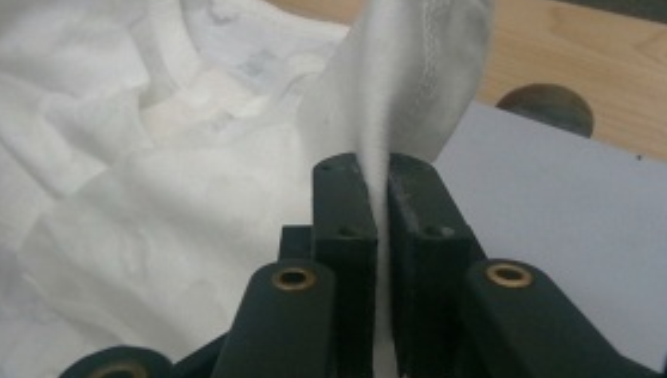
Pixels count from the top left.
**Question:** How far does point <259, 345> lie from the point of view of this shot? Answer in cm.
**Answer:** 6.2 centimeters

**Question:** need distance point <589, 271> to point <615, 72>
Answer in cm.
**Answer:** 13.0 centimeters

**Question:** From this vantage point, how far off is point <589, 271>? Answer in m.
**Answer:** 0.203 meters

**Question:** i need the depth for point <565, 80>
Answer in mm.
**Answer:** 283 millimeters

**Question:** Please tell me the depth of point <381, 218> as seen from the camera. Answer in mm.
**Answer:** 99 millimeters

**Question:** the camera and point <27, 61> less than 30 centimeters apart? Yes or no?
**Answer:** yes

